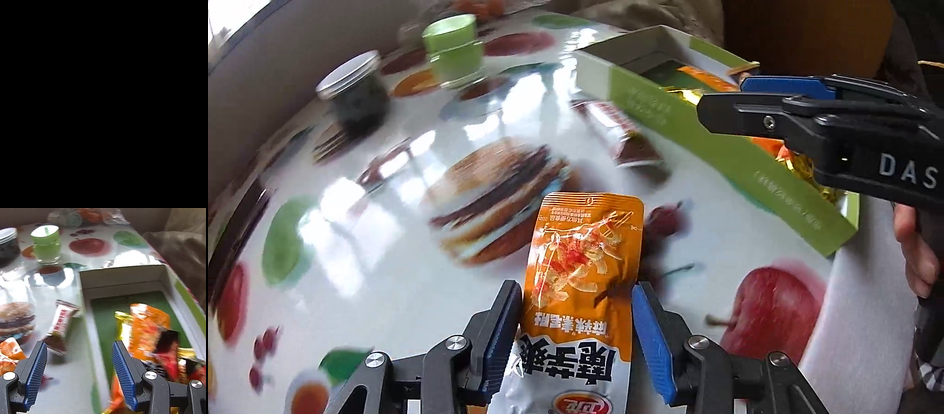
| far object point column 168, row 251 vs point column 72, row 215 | point column 168, row 251 |
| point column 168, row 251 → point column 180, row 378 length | 50.8 centimeters |
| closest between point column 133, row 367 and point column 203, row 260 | point column 133, row 367 |
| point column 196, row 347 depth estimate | 18.6 centimeters |
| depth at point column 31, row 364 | 8.6 centimeters |
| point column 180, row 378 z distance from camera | 13.1 centimeters |
